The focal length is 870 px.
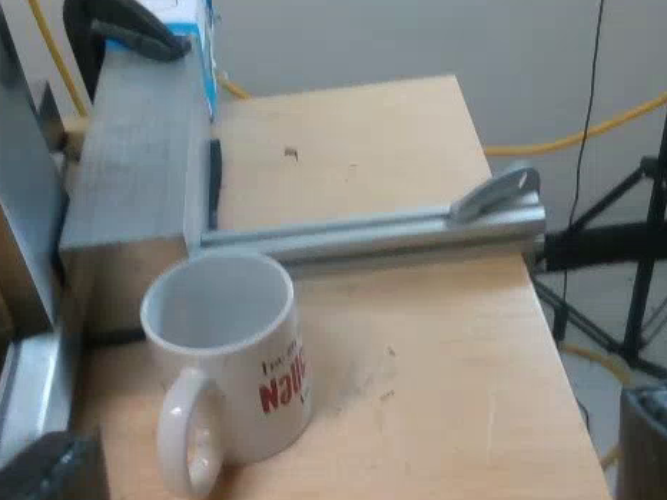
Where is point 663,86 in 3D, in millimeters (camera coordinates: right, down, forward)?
(538, -266, 1442)

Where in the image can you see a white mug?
(232, 344)

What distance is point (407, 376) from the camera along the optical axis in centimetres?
52.7

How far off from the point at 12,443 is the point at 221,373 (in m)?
0.114

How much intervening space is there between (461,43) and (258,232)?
85.8 cm

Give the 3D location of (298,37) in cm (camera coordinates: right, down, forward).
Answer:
(-5.3, -31.8, 132.7)

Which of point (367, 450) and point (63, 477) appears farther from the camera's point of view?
point (367, 450)

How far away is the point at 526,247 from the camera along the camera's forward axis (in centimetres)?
60.3

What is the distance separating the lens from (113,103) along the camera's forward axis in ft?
2.185

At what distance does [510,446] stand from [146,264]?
0.242m

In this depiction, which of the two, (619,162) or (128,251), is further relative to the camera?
(619,162)

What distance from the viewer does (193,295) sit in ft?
1.609

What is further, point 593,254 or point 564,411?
point 593,254

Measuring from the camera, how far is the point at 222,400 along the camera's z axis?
44.5 centimetres

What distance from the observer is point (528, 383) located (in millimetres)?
514

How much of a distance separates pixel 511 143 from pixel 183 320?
109.1 cm

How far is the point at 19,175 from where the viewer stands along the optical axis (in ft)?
1.614

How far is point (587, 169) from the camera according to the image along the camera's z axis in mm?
1537
